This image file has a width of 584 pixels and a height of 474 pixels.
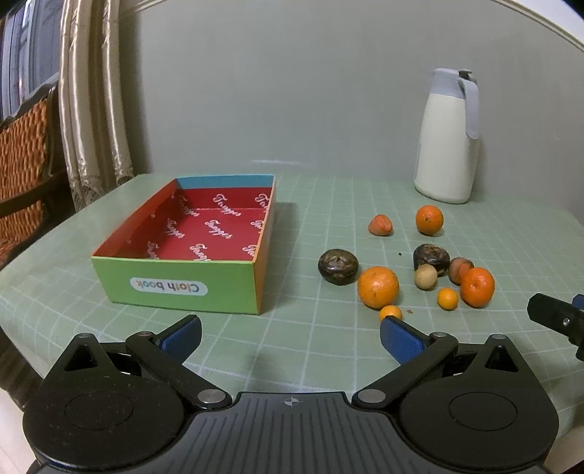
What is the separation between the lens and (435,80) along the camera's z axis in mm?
391

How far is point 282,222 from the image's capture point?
1.316ft

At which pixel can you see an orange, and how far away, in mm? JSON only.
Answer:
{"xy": [476, 286], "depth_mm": 225}

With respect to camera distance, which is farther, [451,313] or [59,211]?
[59,211]

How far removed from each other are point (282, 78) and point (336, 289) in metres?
0.515

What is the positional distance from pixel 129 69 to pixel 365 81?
0.663 metres

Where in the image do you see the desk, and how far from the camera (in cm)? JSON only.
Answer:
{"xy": [328, 339], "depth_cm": 21.6}

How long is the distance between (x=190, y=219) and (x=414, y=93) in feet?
1.751

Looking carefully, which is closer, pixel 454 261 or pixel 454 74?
pixel 454 261

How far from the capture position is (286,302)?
0.258 m

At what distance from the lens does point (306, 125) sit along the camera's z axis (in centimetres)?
58.5

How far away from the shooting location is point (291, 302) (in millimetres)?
258

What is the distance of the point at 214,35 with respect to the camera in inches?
19.53

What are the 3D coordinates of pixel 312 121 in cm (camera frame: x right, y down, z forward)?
(4.9, -30.1, 57.9)

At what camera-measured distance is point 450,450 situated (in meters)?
0.037

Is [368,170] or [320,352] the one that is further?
[368,170]

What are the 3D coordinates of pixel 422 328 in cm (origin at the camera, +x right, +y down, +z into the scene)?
(11.9, 7.0, 22.1)

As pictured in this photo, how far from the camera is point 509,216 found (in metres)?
0.438

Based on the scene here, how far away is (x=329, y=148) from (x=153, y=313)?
52.4 cm

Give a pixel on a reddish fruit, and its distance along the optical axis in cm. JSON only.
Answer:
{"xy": [460, 269], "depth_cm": 25.7}
